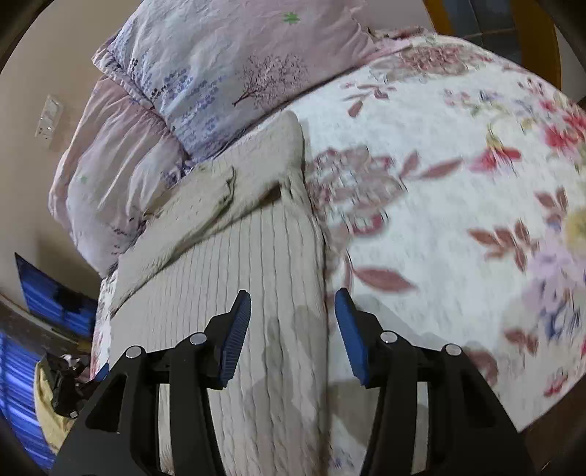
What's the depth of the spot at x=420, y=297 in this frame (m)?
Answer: approximately 0.109 m
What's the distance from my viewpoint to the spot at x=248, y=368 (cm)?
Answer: approximately 14.2 cm
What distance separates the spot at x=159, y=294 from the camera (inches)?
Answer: approximately 10.5 in
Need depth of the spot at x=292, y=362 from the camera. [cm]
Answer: approximately 12.7 cm
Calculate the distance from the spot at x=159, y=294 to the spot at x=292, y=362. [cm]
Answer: approximately 22.9 cm
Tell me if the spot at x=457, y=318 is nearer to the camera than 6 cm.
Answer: no
